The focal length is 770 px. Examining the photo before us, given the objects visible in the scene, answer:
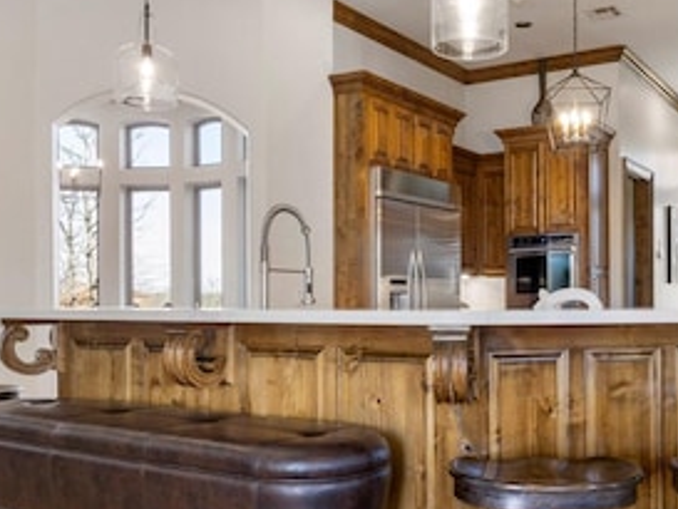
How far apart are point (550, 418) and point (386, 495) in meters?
0.50

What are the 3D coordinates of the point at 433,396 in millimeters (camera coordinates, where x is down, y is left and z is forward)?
(381, -259, 2025)

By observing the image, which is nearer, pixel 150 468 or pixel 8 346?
pixel 150 468

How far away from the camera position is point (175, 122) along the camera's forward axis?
26.6ft

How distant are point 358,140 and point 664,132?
14.1ft

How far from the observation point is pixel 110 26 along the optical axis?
523 cm

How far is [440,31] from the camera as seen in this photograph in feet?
9.31

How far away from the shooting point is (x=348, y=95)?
5.67 metres

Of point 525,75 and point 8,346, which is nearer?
point 8,346

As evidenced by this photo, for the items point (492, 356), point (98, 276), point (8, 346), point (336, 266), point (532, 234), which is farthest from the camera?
point (98, 276)

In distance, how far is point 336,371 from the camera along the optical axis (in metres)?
2.29

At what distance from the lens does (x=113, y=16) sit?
5.23 meters

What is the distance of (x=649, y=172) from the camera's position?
7589 millimetres

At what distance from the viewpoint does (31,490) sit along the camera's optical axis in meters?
2.46

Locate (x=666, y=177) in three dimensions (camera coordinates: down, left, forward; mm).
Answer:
(-871, -3684, 8150)

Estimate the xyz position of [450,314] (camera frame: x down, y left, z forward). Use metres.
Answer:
(0.14, -0.27, 1.80)

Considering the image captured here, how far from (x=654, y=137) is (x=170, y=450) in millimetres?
7067

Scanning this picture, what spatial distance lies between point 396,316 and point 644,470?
88cm

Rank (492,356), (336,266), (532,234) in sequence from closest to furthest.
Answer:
(492,356), (336,266), (532,234)

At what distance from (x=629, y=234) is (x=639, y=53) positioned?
1756 mm

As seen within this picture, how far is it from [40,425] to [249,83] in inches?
127

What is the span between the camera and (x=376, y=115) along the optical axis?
18.7 ft

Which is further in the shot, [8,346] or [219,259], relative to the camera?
[219,259]
